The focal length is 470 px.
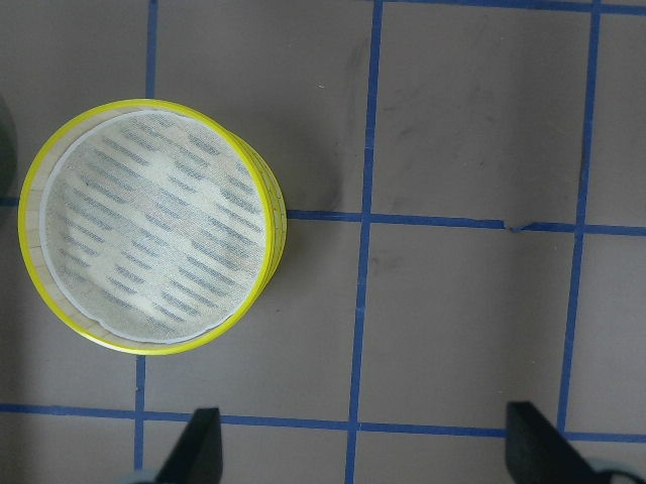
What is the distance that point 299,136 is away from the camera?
1.680 feet

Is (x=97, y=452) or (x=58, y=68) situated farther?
(x=97, y=452)

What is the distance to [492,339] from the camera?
0.529m

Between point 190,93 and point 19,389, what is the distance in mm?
389

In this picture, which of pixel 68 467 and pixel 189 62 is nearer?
pixel 189 62

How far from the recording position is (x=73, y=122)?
0.389 m

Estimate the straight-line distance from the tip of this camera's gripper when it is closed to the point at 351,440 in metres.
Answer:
0.414

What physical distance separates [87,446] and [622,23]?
761mm

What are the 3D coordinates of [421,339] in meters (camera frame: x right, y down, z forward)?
(0.108, 0.110, 0.529)

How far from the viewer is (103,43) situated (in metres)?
0.505

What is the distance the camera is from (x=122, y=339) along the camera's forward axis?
1.385ft

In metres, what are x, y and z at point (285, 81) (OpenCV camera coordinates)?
(-0.043, -0.174, 0.508)

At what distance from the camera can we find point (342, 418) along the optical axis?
21.10 inches

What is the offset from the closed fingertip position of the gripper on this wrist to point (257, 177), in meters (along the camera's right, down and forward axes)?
(-0.069, -0.112, 0.237)

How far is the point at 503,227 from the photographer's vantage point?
0.519 m

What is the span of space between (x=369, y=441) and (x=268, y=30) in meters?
0.470

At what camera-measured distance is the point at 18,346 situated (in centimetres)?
53.1

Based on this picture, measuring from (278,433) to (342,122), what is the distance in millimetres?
358

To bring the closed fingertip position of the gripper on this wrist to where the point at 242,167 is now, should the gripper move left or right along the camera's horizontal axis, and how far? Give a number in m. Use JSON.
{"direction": "left", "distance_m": 0.087}

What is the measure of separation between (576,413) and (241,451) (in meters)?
0.386

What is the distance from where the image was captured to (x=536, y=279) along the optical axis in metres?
0.524

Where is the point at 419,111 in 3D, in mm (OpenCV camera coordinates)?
(102, -142, 510)

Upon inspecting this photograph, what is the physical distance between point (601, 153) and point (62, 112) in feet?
1.940

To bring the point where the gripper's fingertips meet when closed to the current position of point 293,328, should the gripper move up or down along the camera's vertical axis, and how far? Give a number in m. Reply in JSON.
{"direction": "down", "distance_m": 0.039}
